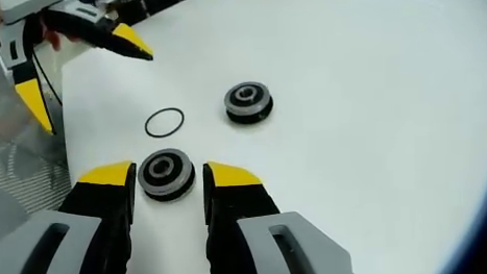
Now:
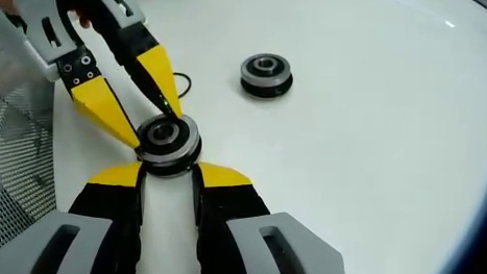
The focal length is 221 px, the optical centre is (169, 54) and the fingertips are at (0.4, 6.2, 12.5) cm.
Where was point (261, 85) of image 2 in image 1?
[244, 114]
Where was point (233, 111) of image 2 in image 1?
[222, 139]
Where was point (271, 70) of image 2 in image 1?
[252, 98]
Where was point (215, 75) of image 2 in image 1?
[204, 106]
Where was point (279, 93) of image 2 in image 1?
[263, 117]
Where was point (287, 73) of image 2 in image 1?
[267, 98]
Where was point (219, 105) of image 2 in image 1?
[209, 135]
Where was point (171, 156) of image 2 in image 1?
[169, 186]
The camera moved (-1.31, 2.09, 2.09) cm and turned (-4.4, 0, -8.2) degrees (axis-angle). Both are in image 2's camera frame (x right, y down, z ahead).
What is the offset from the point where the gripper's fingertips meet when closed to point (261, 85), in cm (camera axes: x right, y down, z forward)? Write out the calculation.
Match in image 1: (244, 114)
Lens distortion: too large to triangulate
Estimated depth ≈ 15.1 cm
Right of the camera ≈ 6.7 cm
Down from the camera ≈ 2.3 cm
Offset = (right, down, depth) - fingertips = (6.7, 2.3, 15.1) - (0.4, 6.2, 12.5) = (6.3, -3.9, 2.6) cm
Is that point where the fingertips would close? no
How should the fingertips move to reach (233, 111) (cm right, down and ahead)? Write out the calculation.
Match in image 1: (222, 139)
Lens distortion: small
Corrected for the turn = (222, 139) rotated by (4.4, 0, 8.2) degrees = (209, 127)
Parallax in x = 209 - 233 = -24 px
Pixels from centre = 209 - 169 = 40 px
Depth = (focal length * move right - pixels from centre * move ahead) / parallax = (221 * (-1.31) - 40 * 2.09) / (-24) = (-289.51 - 83.6) / (-24) = -373.11 / (-24) = 15.5 cm
Right of the camera ≈ 4.7 cm
Down from the camera ≈ 4.3 cm
Offset = (right, down, depth) - fingertips = (4.7, 4.3, 15.5) - (0.4, 6.2, 12.5) = (4.3, -1.9, 3.0) cm
Is that point where the fingertips would close? no
